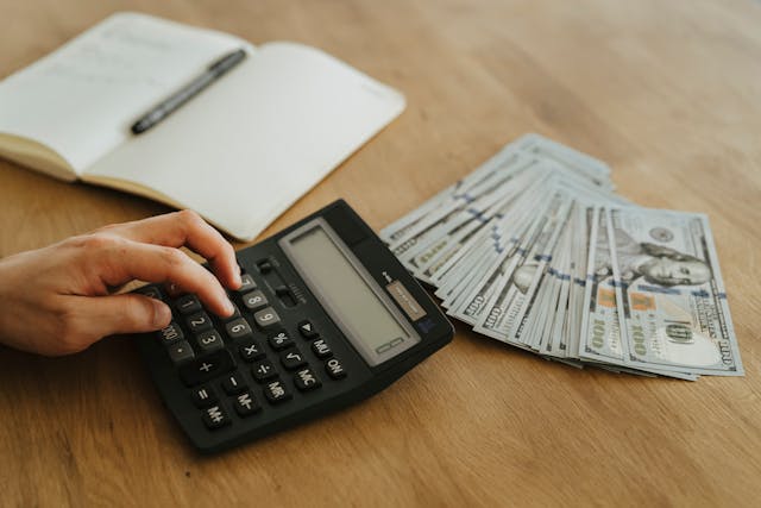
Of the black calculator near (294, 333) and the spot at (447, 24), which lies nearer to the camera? black calculator near (294, 333)
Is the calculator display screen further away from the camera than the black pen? No.
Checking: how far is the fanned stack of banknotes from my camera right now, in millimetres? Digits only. 663
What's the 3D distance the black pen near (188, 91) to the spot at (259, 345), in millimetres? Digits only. 236
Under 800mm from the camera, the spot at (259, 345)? Yes.
